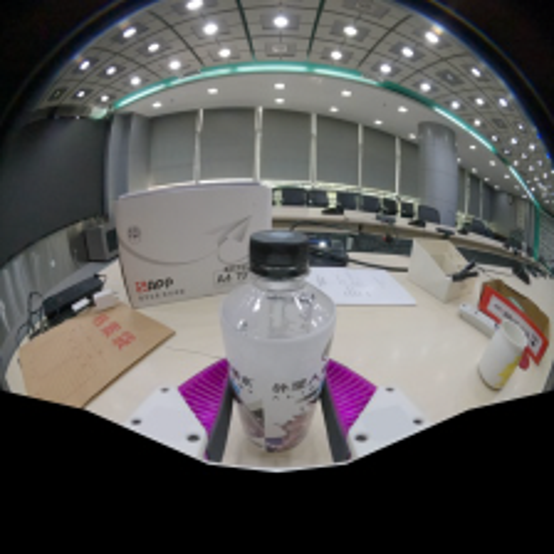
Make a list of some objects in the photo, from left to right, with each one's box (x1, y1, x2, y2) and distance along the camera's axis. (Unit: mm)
- white cardboard box: [116, 181, 272, 307], 367 mm
- black office chair: [279, 188, 307, 205], 4391 mm
- white paper sheet: [307, 267, 416, 307], 500 mm
- black office chair: [307, 190, 329, 208], 4681 mm
- black office chair: [336, 193, 359, 210], 4632 mm
- black office chair: [361, 195, 381, 213], 4869 mm
- black office chair: [383, 198, 398, 215], 5181 mm
- black office chair: [401, 203, 416, 218], 5432 mm
- white cardboard box: [408, 240, 475, 302], 451 mm
- black office chair: [418, 205, 440, 225], 2894 mm

